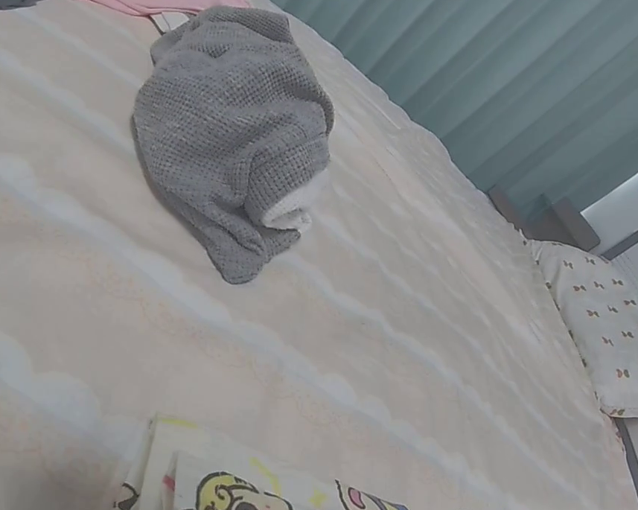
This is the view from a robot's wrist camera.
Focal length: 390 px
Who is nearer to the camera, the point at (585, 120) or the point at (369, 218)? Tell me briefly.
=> The point at (369, 218) is nearer.
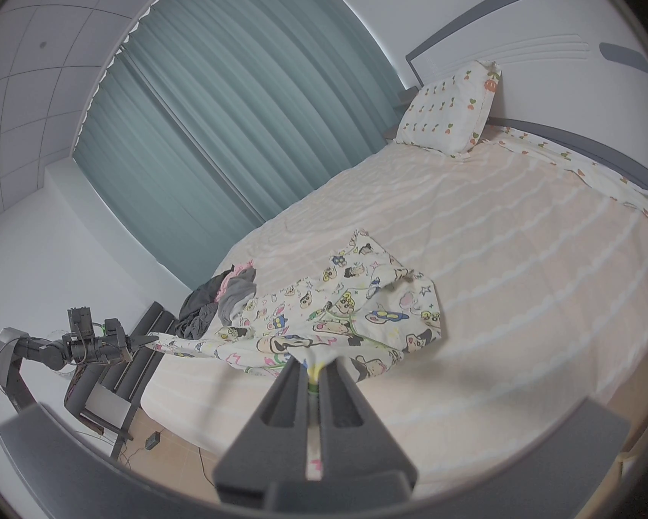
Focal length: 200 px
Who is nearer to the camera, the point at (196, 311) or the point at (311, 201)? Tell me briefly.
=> The point at (196, 311) is nearer.
